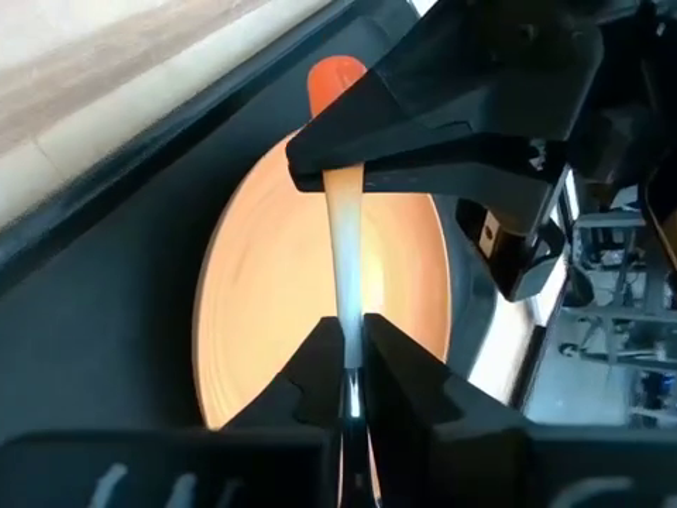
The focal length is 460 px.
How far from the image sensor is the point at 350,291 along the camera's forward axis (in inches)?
4.00

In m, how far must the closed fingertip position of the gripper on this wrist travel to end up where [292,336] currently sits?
0.176

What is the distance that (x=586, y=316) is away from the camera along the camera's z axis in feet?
13.524

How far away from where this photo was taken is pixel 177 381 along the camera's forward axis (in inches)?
8.87

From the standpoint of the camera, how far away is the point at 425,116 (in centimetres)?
12.8

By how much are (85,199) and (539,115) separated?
0.551 feet

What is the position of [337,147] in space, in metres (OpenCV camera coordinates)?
(-0.001, -0.030, 0.130)

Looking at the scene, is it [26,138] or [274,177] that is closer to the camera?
[26,138]

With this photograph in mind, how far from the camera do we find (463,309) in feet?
1.618

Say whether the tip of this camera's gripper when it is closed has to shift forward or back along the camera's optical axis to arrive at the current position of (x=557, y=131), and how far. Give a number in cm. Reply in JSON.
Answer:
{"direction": "forward", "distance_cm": 2.6}

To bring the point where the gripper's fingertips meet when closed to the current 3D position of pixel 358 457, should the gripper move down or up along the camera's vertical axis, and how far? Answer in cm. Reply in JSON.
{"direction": "down", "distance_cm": 1.9}

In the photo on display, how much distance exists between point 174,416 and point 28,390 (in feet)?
0.236

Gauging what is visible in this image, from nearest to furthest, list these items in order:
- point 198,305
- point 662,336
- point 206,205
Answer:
point 198,305 → point 206,205 → point 662,336

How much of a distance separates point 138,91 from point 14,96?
0.179 ft

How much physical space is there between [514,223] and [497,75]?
0.210ft

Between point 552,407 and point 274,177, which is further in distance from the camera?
point 552,407

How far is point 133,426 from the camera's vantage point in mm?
207

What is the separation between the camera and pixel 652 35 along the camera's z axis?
0.126 m

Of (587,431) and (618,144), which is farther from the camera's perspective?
(618,144)

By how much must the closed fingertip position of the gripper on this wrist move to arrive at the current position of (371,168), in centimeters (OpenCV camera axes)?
(0.8, -4.5, 3.2)

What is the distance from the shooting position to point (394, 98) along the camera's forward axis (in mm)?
127

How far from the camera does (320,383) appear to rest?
0.070m

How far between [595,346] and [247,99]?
15.695 ft

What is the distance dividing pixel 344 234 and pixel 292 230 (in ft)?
0.569

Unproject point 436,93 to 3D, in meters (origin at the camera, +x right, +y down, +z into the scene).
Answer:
(0.026, -0.043, 0.125)

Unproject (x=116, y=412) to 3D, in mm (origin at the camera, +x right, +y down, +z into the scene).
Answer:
(-102, 73, 200)

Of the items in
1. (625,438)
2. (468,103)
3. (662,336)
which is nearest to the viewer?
(625,438)
